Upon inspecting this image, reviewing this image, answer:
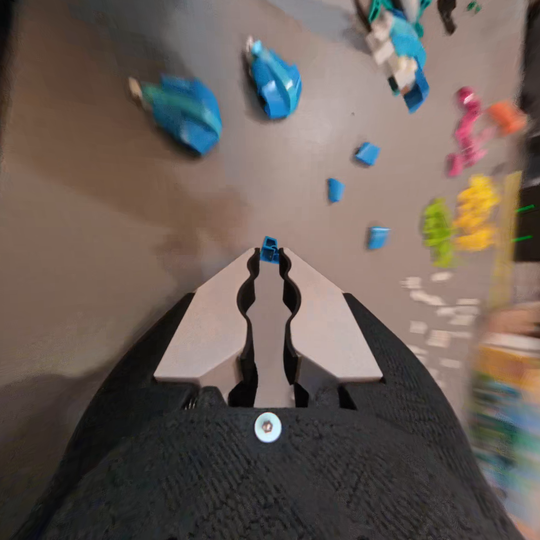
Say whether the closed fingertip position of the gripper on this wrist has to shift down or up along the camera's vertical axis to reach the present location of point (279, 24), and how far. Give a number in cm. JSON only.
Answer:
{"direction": "up", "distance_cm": 17.7}

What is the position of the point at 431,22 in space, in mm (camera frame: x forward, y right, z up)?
(264, 187, 288)

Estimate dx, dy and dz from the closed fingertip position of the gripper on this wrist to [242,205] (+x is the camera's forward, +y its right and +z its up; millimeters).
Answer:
(13, -20, 34)

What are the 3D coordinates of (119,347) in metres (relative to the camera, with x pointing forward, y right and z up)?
(0.133, -0.089, -0.046)

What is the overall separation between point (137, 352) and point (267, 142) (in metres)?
0.166

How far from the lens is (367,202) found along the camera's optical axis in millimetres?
228

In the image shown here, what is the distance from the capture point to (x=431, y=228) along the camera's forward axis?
0.276 meters

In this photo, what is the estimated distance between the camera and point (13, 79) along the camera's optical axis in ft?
0.360

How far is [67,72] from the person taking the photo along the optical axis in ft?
0.390

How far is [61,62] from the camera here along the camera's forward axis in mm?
118

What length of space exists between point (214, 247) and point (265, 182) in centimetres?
6.4

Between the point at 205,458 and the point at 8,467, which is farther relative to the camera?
the point at 8,467

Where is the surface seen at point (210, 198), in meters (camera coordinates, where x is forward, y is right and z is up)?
(0.155, -0.041, 0.049)

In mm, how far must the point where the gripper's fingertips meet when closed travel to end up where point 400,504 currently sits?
128

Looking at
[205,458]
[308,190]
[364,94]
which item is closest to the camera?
[205,458]

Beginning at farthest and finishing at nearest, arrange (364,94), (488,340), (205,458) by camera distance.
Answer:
(488,340) → (364,94) → (205,458)

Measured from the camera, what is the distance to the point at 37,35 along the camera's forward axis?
0.113 m

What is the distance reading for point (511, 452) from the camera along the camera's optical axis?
1.042 feet

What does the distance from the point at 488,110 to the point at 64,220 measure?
1.733 ft

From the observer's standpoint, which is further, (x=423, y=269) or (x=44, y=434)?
(x=423, y=269)

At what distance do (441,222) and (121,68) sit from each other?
1.109 feet

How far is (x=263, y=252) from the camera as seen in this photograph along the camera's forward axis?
0.484 ft

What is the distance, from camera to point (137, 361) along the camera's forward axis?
0.225ft

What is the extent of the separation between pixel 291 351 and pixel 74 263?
0.126 m

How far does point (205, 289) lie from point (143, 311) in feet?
0.217

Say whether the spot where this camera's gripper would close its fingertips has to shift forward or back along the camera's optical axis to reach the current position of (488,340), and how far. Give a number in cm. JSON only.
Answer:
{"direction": "forward", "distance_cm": 20.8}

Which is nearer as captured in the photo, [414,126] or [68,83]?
[68,83]
